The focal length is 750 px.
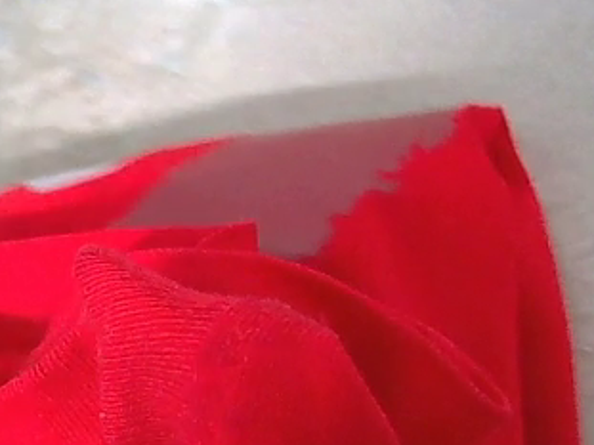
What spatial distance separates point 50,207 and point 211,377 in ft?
0.353

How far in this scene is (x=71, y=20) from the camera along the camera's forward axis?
8.04 inches

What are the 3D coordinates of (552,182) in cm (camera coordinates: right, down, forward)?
(4.6, -0.7, 13.9)

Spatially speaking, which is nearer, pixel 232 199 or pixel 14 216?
pixel 232 199

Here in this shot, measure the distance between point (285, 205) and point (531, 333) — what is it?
0.047 meters

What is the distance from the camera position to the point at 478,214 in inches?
4.91

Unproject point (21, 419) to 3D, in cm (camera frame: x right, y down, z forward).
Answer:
(-4.2, 3.0, 10.9)

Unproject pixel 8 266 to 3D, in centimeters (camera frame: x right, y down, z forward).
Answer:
(-5.5, 0.8, 13.9)

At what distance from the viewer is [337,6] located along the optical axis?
167mm

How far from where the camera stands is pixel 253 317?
0.216ft

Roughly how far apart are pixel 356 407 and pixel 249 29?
0.126 m

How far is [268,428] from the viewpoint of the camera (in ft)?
0.203

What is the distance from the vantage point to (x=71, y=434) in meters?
0.107

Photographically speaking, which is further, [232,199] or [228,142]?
[228,142]

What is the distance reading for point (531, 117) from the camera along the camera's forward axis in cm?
14.3

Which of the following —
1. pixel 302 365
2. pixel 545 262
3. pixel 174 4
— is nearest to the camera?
pixel 302 365

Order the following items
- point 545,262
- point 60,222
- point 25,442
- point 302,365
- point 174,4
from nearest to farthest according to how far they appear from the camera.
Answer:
point 302,365
point 25,442
point 545,262
point 60,222
point 174,4

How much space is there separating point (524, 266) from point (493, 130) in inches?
1.03

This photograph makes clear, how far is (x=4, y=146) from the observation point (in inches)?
8.21

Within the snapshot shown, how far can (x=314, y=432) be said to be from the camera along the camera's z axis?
0.064 m

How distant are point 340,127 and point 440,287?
2.11 inches
